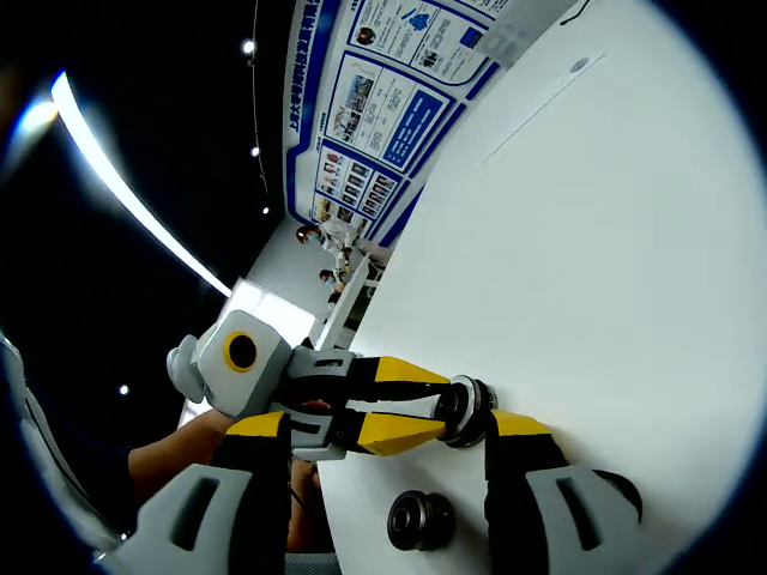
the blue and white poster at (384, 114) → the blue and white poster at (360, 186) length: 116.1 centimeters
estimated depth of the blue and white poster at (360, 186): 299.7 centimeters
